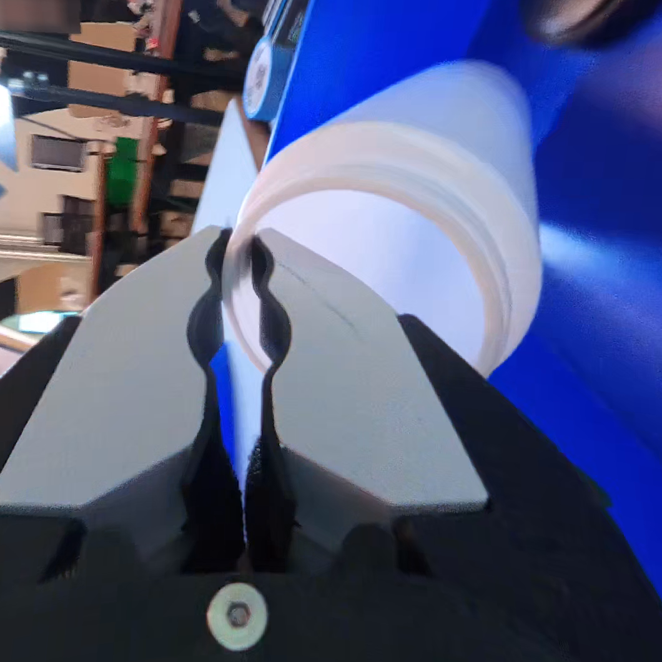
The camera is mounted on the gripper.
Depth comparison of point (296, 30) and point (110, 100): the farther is point (110, 100).
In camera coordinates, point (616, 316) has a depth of 23.4 cm.
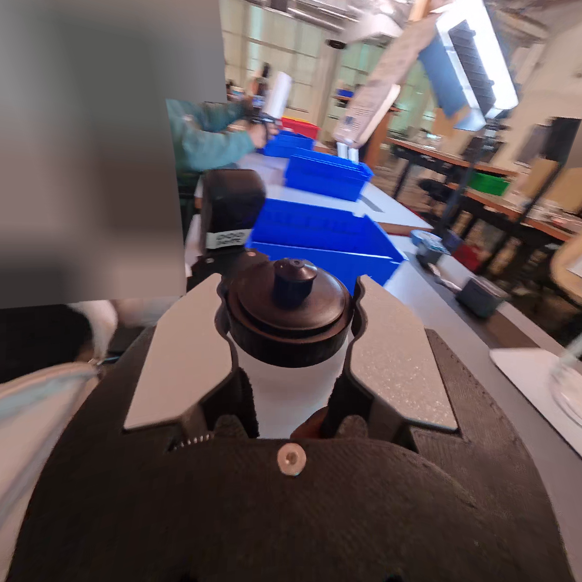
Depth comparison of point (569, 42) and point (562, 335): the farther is point (569, 42).
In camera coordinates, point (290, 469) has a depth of 5.3 cm.
